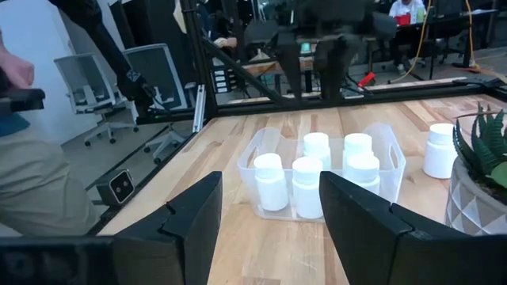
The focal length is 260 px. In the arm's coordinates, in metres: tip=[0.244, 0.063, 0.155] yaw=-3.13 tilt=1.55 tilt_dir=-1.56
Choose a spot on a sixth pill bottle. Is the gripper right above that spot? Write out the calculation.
Sixth pill bottle: pixel (441, 149)
Going straight down, the gripper lands: below the image
Offset right in the image ~ 0.227 m
Offset up in the image ~ 0.226 m
Image right, in the arm's axes = (cos(yaw), sin(yaw)) = (cos(-3.13), sin(-3.13)) = (-1.000, -0.012)
Image up, in the arm's axes = (-sin(yaw), cos(yaw)) = (0.012, -1.000)
Move = offset right * image right + offset up * image up = 0.227 * (-1.000, -0.012) + 0.226 * (0.012, -1.000) = (-0.224, -0.229) m
New position = tip + move = (0.244, 0.063) + (-0.224, -0.229) = (0.020, -0.166) m
Length of the move = sqrt((-0.224)**2 + (-0.229)**2) = 0.320 m
Lined up (within 0.02 m)? 0.320 >= 0.02, so no
